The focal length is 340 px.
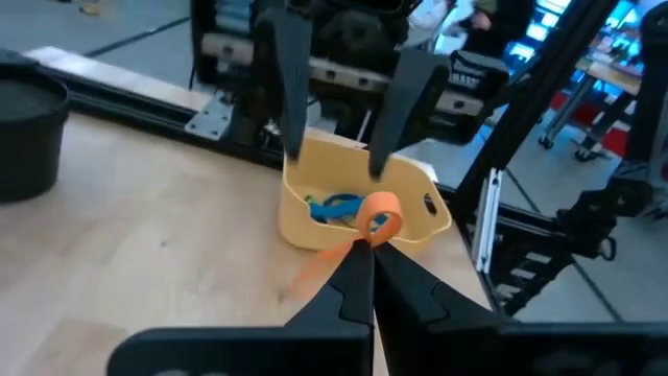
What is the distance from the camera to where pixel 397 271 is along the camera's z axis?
0.266 ft

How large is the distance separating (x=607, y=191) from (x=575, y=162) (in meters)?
4.195

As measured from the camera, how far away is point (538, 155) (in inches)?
148.38

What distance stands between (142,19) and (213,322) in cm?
405.6

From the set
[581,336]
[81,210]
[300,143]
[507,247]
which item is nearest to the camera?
[581,336]

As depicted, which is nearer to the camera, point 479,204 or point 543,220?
point 479,204

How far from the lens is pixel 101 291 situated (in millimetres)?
282

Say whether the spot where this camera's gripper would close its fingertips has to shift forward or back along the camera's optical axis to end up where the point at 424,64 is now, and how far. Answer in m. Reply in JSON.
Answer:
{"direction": "forward", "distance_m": 0.068}

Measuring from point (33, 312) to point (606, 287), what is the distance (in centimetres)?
270.4

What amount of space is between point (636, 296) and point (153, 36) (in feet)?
14.056

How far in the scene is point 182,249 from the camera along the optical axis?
13.52 inches

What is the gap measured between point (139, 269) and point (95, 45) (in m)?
3.044

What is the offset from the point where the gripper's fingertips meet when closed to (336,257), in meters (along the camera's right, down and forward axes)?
(-0.010, 0.059, 0.292)

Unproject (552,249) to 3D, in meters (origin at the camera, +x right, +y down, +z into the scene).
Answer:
(0.374, 0.100, 0.581)

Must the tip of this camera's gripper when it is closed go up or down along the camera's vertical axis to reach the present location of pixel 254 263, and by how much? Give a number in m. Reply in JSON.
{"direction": "down", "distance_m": 0.057}

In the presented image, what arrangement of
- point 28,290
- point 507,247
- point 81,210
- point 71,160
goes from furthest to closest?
point 507,247, point 71,160, point 81,210, point 28,290

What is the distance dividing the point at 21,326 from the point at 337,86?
0.934 feet

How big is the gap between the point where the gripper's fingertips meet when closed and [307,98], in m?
0.084

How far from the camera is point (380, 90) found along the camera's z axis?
0.202 m

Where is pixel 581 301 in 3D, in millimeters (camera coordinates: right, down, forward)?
(1404, 629, 1916)

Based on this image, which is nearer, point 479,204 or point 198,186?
point 198,186

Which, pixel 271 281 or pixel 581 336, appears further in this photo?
pixel 271 281

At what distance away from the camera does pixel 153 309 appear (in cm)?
28.5

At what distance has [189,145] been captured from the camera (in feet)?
1.603

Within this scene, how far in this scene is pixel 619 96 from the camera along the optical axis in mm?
3581

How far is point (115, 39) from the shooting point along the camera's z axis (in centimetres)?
277.0

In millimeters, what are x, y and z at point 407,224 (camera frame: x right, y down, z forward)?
(100, 46, 476)
